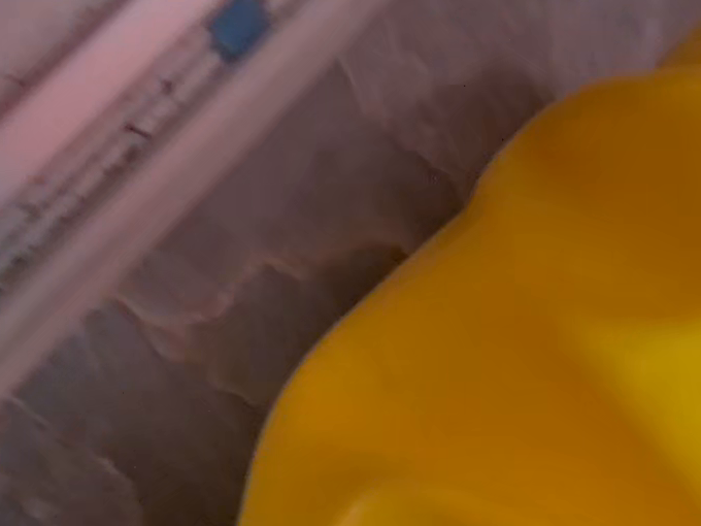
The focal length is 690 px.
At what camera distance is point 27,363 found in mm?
81

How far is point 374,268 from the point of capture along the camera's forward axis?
0.360ft

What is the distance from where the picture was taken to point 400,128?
0.11 metres

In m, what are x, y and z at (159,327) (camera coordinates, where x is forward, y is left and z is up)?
(0.090, 0.026, -0.008)

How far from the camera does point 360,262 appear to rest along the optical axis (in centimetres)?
10.8

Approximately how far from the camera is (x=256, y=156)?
0.10 meters

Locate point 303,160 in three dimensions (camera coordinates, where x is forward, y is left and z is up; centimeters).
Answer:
(10.3, 0.8, 1.3)

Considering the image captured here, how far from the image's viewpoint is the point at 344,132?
107 millimetres

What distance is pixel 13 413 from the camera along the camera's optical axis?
7.9 centimetres

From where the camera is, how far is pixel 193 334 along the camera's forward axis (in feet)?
0.31

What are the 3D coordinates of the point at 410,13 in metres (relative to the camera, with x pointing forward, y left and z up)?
(0.113, -0.007, 0.033)

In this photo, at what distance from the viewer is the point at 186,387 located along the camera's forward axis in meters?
0.09
